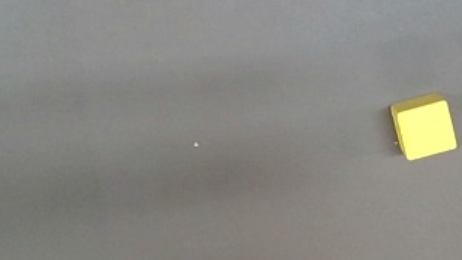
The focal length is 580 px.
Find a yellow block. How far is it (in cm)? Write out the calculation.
Location: (422, 120)
Edges: (417, 97), (431, 154)
Apparent size = √((431 − 417)² + (154 − 97)²) = 59 px
Physical size ≈ 5.7 cm
Distance from the camera = focal length × physical size ÷ apparent size = 580 × 5.7 ÷ 59 = 56.0 cm
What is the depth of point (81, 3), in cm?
58.3
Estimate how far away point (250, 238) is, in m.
0.620
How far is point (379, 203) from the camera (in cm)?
61.2
